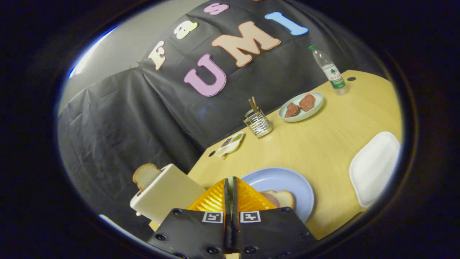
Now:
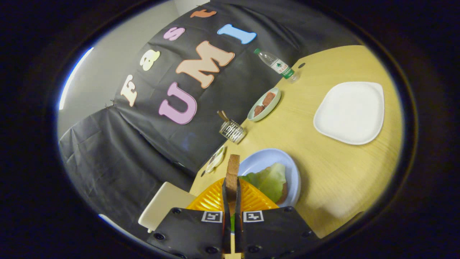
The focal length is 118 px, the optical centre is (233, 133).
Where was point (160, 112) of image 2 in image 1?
[185, 80]
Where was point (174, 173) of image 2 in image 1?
[183, 144]
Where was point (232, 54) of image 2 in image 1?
[277, 41]
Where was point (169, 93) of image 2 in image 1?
[199, 63]
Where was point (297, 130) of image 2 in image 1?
[327, 158]
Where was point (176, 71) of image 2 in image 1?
[212, 44]
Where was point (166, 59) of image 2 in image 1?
[203, 30]
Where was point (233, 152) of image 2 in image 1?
[250, 146]
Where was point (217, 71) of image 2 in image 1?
[257, 53]
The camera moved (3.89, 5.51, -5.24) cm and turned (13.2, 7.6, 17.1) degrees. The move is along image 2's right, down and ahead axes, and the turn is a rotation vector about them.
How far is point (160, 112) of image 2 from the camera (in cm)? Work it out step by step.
Same point in image 1: (185, 80)
Lens distortion: too large to triangulate
Depth: about 88.4 cm
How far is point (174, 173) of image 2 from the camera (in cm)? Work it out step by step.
Same point in image 1: (183, 144)
Lens distortion: too large to triangulate
Depth: about 85.5 cm
